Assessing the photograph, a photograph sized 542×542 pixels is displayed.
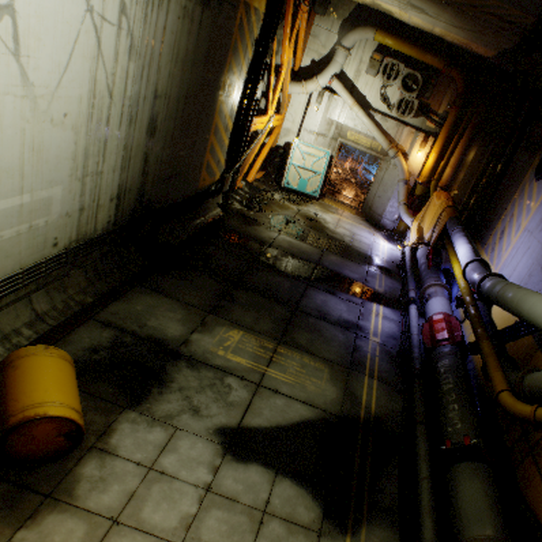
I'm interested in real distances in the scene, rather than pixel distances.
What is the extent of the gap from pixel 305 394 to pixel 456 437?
262 centimetres

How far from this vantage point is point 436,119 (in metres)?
17.2

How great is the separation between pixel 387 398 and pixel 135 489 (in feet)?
15.6

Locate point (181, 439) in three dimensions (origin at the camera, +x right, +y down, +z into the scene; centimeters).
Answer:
(-117, 229, 592)

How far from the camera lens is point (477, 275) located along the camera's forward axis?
8.62 m

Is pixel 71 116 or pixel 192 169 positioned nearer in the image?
pixel 71 116

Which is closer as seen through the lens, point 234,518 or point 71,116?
point 234,518

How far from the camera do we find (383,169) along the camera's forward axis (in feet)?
61.0

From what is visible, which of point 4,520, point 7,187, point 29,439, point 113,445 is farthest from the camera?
point 7,187

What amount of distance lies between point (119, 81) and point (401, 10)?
11.1 metres

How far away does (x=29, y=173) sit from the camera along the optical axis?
6.24 metres

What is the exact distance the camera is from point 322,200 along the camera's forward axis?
19.2m

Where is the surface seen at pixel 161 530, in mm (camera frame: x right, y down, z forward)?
(-1176, 2861, 4734)

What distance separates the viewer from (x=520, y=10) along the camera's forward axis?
8818mm

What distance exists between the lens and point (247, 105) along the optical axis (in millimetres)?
14051

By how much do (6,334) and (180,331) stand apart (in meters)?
2.51

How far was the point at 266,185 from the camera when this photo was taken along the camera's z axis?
58.8 feet

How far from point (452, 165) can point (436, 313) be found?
344 inches

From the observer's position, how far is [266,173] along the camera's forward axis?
19.2 metres

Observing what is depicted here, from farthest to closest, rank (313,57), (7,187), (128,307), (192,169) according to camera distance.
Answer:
(313,57) > (192,169) > (128,307) > (7,187)

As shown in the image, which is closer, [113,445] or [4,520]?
[4,520]

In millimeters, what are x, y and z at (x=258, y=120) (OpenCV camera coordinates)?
(-281, -4911, 15283)

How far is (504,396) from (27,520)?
19.7ft
